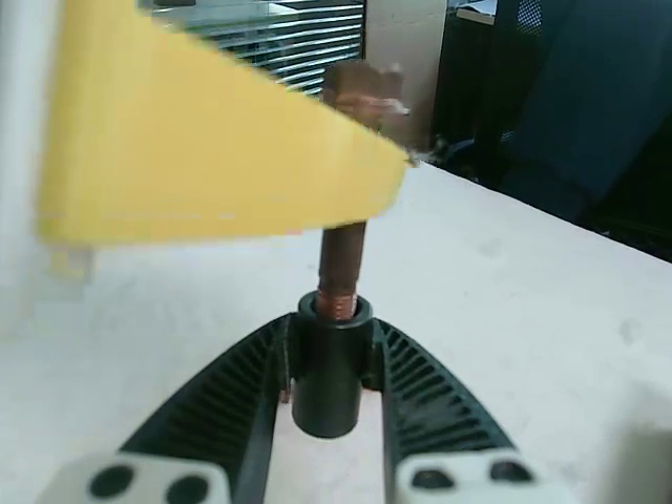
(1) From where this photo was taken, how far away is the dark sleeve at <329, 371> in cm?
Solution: The dark sleeve at <329, 371> sits about 12.5 centimetres away.
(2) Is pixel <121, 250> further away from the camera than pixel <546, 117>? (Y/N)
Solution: N
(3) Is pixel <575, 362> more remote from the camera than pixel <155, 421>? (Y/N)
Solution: Y
